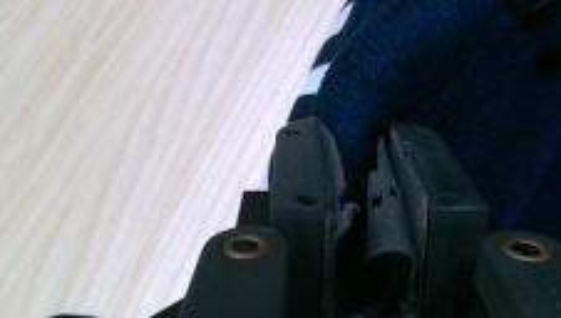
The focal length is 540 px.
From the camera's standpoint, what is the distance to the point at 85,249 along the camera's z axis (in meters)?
0.256

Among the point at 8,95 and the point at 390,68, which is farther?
the point at 8,95

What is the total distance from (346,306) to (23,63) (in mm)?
297

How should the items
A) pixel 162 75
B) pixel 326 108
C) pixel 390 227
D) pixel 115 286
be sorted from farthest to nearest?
pixel 162 75, pixel 115 286, pixel 326 108, pixel 390 227

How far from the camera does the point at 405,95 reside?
0.106 m

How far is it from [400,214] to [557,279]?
0.028 metres

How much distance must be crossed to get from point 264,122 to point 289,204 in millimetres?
171

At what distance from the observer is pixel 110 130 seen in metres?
0.280

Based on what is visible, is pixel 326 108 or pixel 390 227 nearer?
pixel 390 227

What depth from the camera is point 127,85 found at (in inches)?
11.35

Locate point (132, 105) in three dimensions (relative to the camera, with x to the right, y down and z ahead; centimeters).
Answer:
(-7.6, -2.8, 28.1)

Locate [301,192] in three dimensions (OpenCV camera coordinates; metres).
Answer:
(0.003, 0.005, 0.083)

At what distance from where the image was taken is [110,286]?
244 millimetres

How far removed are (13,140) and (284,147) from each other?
0.826ft

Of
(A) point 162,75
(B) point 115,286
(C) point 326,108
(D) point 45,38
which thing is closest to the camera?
(C) point 326,108

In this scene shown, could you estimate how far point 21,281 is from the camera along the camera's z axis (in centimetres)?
26.1

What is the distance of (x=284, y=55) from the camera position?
0.856ft

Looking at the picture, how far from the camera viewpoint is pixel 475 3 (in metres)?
0.096

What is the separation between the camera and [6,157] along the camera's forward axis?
298mm

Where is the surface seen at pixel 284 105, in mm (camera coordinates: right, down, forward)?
(2, -25, 249)

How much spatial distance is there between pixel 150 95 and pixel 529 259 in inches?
9.37

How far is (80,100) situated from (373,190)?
23.9 centimetres

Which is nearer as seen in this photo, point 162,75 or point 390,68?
point 390,68
